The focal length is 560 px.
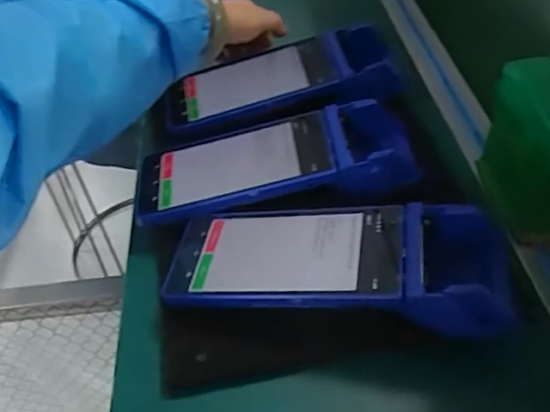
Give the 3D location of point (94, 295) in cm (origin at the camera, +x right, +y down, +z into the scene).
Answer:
(-17.3, 8.6, 53.5)

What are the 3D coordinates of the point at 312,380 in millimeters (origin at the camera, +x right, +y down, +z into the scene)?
(24, 113, 362)

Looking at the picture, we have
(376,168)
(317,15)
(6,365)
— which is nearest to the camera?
(376,168)

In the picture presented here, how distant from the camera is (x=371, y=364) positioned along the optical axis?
1.192 ft

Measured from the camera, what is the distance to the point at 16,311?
528mm

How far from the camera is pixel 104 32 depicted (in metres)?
0.406

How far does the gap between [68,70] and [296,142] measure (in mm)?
189

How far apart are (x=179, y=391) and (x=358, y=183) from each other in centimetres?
19.5

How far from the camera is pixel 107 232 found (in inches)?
51.84

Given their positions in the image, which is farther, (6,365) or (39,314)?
(6,365)

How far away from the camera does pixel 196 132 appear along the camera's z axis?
48.6 centimetres

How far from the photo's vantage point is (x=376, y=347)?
1.193 ft

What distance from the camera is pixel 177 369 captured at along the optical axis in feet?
1.191

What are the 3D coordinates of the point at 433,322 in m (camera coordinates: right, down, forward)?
(0.097, 0.071, 0.342)

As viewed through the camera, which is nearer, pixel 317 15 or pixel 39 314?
pixel 39 314

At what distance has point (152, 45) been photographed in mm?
448

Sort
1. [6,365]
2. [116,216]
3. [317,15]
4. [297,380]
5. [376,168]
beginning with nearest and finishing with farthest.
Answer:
1. [297,380]
2. [376,168]
3. [6,365]
4. [317,15]
5. [116,216]

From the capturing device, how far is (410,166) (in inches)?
16.70

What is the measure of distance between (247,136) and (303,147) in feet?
0.164

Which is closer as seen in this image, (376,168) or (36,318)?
(376,168)

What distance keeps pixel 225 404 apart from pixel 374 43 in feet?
1.320

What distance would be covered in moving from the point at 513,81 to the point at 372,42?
0.219 m

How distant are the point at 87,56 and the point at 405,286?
27.2 centimetres
